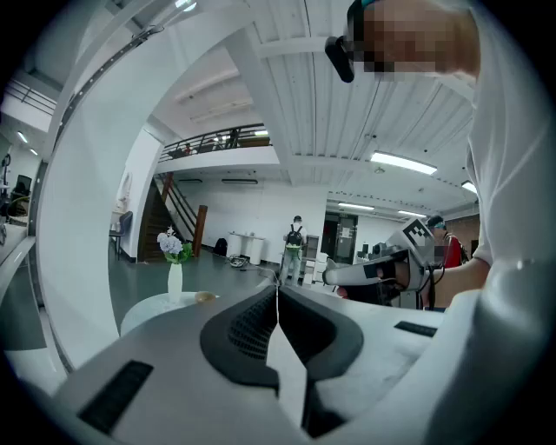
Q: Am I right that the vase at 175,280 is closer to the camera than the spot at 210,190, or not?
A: yes
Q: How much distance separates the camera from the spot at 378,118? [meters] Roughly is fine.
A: Maybe 1.24m.
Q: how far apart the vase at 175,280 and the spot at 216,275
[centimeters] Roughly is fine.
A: I'd say 181cm.
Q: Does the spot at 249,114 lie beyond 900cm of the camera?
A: no
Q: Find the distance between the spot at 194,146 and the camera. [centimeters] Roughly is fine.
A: I'd estimate 367cm.
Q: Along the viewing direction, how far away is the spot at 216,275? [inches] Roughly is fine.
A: Estimated at 84in.
